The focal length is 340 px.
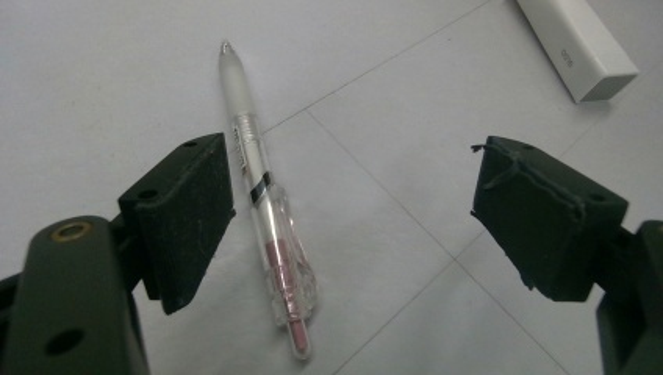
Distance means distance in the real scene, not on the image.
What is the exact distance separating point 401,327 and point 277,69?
5.13 inches

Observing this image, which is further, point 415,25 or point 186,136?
point 415,25

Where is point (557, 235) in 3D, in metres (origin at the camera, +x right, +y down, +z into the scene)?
(0.048, 0.010, 0.071)

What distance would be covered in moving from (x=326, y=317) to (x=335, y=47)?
0.442ft

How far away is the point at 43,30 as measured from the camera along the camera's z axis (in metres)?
0.175

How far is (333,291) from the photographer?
119 millimetres

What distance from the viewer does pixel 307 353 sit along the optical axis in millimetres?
107

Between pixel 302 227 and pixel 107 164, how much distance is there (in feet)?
0.280

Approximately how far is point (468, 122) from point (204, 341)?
141 millimetres

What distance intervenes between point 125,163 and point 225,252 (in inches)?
2.34

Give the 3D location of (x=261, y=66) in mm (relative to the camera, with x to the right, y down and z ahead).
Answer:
(-34, -61, 171)

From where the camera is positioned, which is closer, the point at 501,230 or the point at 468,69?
the point at 501,230

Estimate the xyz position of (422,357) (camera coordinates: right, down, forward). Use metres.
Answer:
(0.030, 0.056, 0.110)

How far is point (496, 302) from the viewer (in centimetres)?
12.0

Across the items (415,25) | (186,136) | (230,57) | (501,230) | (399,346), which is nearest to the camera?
(501,230)

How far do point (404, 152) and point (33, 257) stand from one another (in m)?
0.126

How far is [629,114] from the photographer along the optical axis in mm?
163

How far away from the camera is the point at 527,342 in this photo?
114 millimetres

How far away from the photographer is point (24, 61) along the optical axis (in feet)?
0.537

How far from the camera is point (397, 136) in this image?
153mm

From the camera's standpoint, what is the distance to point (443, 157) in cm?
14.8

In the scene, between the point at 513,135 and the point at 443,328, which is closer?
the point at 443,328

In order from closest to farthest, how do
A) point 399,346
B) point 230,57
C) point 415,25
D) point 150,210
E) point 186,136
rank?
point 150,210
point 399,346
point 186,136
point 230,57
point 415,25
